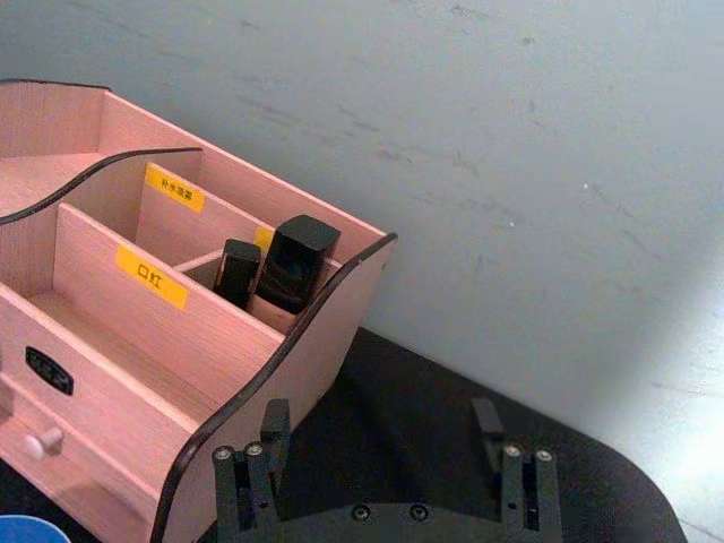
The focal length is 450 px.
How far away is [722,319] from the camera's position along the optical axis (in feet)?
1.19

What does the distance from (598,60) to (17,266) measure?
404 mm

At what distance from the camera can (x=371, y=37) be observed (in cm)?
35.9

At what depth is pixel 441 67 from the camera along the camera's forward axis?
352mm

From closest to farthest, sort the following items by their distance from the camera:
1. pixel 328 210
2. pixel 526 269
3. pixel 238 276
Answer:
pixel 238 276, pixel 328 210, pixel 526 269

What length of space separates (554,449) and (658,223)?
0.690 ft

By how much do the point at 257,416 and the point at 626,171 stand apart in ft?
1.06

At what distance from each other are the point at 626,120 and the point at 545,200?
0.08m

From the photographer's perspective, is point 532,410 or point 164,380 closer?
point 164,380

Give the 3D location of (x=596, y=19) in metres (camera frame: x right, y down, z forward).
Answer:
(0.169, -0.179, 0.313)

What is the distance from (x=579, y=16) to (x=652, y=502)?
0.39m

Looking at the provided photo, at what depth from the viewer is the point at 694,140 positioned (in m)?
0.32

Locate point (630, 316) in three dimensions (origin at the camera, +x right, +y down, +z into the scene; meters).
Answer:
(0.234, 0.038, 0.381)

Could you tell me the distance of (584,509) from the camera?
34.3 cm

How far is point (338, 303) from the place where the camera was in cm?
24.5

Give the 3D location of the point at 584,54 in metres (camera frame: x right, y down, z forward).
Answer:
(0.165, -0.159, 0.323)

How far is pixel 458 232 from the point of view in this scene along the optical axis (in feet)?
1.30

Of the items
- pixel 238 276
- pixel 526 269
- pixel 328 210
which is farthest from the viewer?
pixel 526 269

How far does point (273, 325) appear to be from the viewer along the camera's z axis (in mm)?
240

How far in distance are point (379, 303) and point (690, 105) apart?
11.61 inches

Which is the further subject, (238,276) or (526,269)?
(526,269)

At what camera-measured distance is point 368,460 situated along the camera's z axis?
303mm
